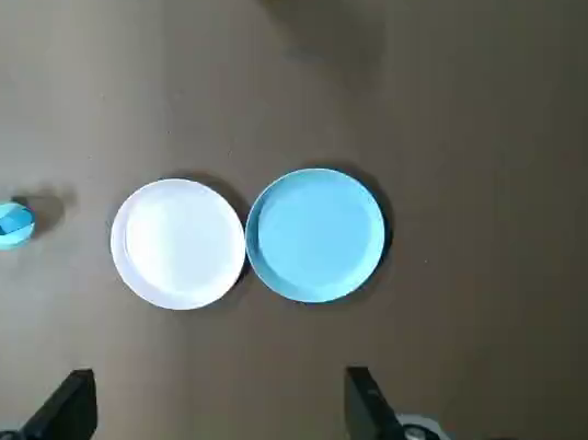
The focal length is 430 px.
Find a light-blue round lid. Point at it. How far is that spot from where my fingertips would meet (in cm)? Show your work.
Where the fingertips would meet: at (223, 371), depth ≈ 15.6 cm
Light-blue round lid: at (314, 229), depth ≈ 57.4 cm
Ahead = object depth - fingertip depth = 57.4 - 15.6 = 41.8 cm
Right of the fingertips ≈ 10.1 cm
Down from the fingertips ≈ -4.6 cm
Total distance = √(ahead² + right² + down²) = √(41.8² + 10.1² + (-4.6)²) = 43.2 cm
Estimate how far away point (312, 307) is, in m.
0.60
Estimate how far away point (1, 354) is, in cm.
64.7
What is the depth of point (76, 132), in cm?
56.7
